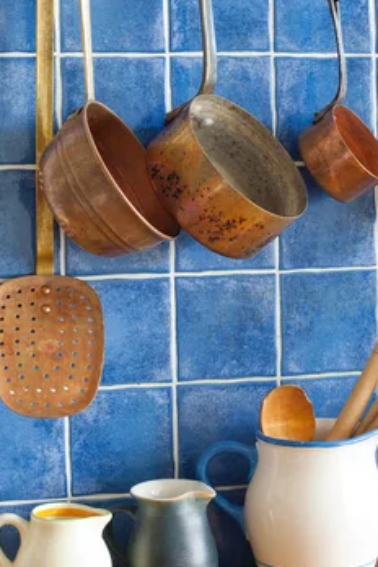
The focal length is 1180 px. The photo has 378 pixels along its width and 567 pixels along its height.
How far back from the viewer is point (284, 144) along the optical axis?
4.69 ft

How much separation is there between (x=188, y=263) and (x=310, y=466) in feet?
0.92

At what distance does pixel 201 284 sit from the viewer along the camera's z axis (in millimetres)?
1424

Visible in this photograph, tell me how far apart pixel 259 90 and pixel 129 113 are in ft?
0.53

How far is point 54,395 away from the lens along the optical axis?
54.1 inches

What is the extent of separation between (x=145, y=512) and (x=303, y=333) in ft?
0.98

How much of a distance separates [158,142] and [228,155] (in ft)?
0.32

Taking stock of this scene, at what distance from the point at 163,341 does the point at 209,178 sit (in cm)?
23

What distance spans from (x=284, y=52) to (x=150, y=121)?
19 cm

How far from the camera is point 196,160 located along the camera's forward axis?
4.21 ft

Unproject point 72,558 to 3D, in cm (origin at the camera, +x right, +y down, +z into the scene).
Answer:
(-13, 30, 129)

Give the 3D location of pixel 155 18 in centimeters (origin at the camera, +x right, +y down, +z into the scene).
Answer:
(-4, -31, 139)

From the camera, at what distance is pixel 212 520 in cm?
144

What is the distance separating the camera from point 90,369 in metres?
1.38

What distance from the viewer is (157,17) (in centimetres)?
139

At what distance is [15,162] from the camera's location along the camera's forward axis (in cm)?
136

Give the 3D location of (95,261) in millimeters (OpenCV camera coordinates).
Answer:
(-110, -26, 1392)

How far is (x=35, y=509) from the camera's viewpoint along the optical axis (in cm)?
136
